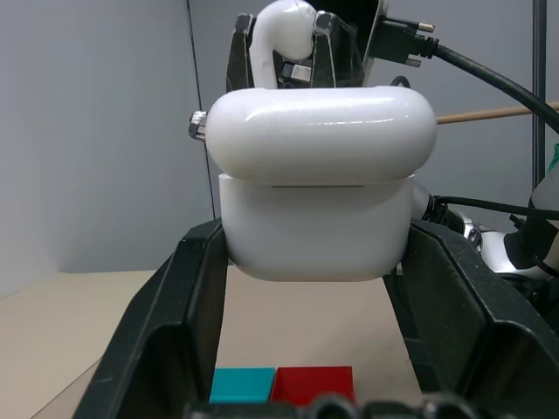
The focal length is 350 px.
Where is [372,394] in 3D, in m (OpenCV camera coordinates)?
(0.088, 0.174, 0.322)

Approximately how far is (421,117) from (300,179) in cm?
2.7

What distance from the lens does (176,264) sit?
70 mm

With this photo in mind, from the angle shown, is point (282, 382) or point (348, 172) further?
point (282, 382)

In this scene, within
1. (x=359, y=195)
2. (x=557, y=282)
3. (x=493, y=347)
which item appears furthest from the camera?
(x=557, y=282)

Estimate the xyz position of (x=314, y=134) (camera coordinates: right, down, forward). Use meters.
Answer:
(0.007, -0.015, 0.067)

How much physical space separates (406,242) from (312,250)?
0.078ft

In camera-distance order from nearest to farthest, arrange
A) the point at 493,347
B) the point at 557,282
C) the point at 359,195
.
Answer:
the point at 493,347 → the point at 359,195 → the point at 557,282

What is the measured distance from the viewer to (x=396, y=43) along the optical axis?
0.171 m

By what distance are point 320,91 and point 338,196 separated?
26 mm

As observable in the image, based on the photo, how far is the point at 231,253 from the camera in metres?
0.091

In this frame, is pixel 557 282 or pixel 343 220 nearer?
pixel 343 220

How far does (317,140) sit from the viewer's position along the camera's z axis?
67 mm

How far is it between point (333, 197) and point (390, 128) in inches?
0.90

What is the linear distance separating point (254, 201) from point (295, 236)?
0.013 m

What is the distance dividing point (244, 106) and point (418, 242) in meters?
0.051

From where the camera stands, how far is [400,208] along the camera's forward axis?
82mm

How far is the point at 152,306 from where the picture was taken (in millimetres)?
62

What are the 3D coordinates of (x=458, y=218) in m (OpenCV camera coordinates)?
(0.157, 0.007, 0.301)

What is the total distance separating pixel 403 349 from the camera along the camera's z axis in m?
0.392

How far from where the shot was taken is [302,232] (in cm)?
8.5

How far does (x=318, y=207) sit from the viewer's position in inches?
3.28

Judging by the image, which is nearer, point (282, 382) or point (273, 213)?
point (273, 213)
